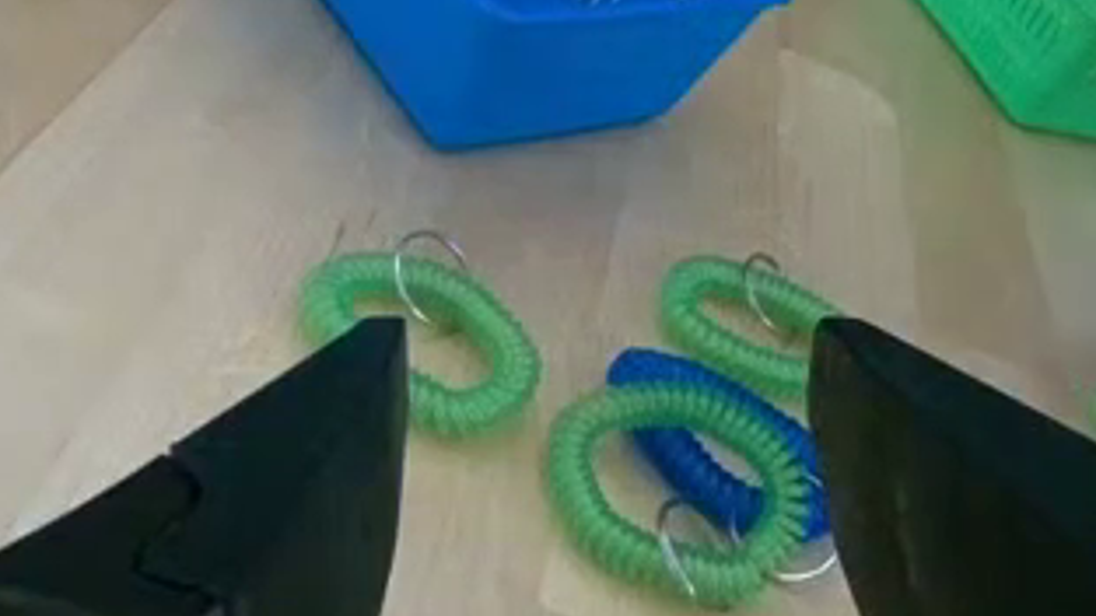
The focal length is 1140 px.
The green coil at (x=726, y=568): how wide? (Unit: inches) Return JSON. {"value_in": 2.3}
